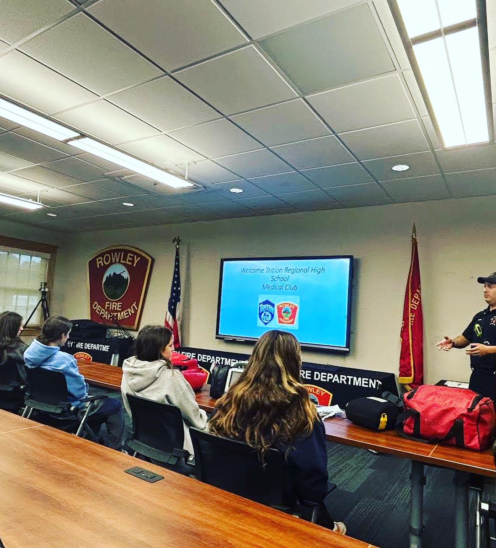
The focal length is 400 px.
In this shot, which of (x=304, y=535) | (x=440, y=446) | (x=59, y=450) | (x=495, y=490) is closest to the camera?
(x=304, y=535)

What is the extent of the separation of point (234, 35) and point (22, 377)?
2.86 meters

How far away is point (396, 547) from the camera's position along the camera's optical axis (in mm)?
2250

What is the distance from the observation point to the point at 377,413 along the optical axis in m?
2.12

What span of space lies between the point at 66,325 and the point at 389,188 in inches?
132

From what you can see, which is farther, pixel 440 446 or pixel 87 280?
pixel 87 280

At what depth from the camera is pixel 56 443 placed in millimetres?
1537

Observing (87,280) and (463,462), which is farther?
(87,280)

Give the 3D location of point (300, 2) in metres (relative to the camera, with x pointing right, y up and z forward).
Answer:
(0.24, 1.26, 1.84)

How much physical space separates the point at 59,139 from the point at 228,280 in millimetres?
3118

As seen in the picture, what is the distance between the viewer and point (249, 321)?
546 cm

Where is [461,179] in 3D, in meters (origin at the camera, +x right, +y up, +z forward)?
(2.04, 0.90, 3.79)

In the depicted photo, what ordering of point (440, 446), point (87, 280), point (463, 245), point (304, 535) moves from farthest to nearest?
point (87, 280) > point (463, 245) > point (440, 446) > point (304, 535)

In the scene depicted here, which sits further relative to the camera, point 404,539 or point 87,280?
point 87,280

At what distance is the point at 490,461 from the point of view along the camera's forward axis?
173cm

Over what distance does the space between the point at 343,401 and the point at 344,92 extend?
3118mm

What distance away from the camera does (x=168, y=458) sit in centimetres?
197

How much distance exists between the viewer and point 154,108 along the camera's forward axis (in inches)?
113

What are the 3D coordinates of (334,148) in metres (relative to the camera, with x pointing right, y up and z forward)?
(0.72, 1.05, 3.32)

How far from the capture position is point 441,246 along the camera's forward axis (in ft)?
14.6

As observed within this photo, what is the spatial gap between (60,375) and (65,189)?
10.3 feet

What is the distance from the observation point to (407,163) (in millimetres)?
3514

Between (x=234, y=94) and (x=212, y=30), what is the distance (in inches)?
22.9
